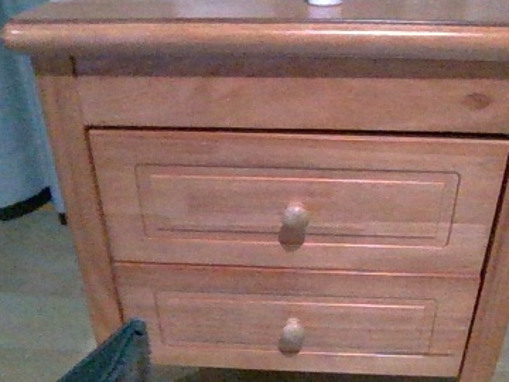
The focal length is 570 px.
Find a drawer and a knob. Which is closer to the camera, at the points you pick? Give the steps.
Drawer: at (246, 200), depth: about 53.6 cm
Knob: at (294, 334), depth: about 61.5 cm
Comparison: 53.6 < 61.5
Answer: drawer
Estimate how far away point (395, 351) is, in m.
0.634
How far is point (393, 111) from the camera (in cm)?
48.0
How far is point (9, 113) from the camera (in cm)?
103.9
